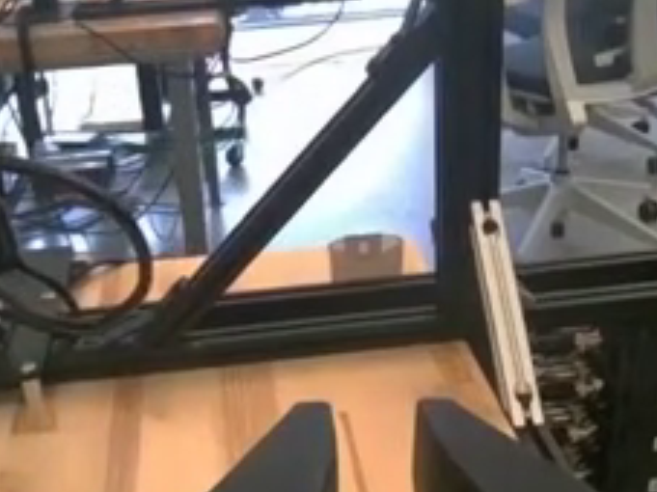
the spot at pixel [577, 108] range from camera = 88.0 inches
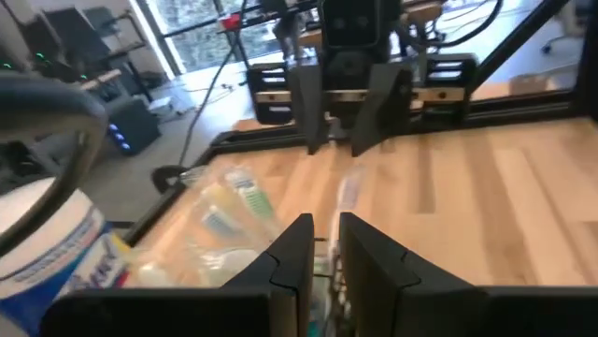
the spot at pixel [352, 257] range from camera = 3.4 inches
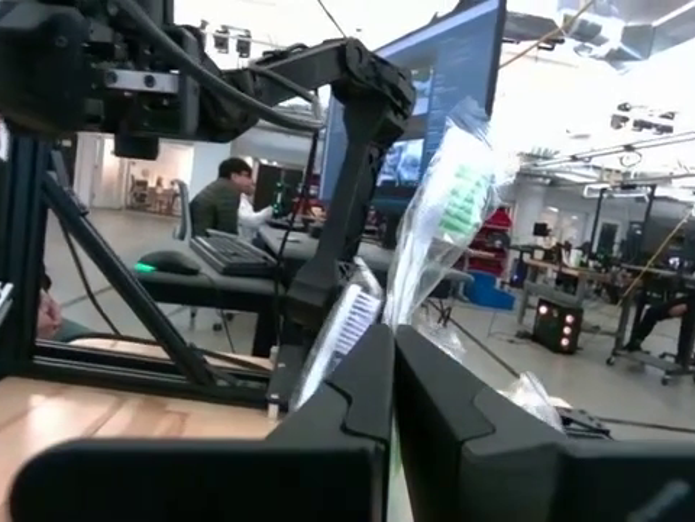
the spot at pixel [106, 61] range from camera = 9.6 inches
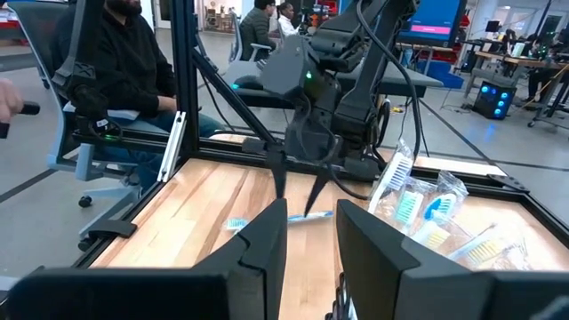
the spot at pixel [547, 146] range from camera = 135.8 inches
